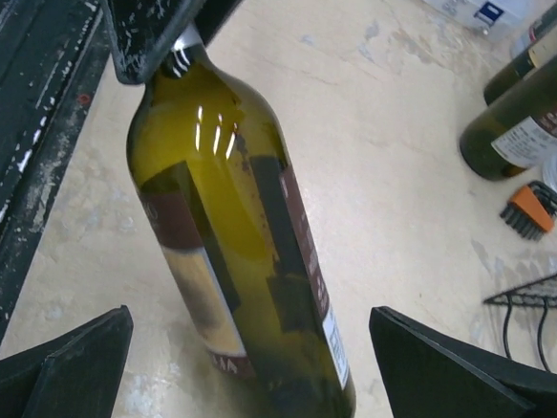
Say right or left: where is the bottle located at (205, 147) relative to the gripper jaws in the photo?
=> left
Considering only horizontal position, should the white label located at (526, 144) be moved right or left to be centred in the frame?
=> left
Does sliding the white label across to the bottle bring it closer to the camera or take it farther from the camera?
=> closer
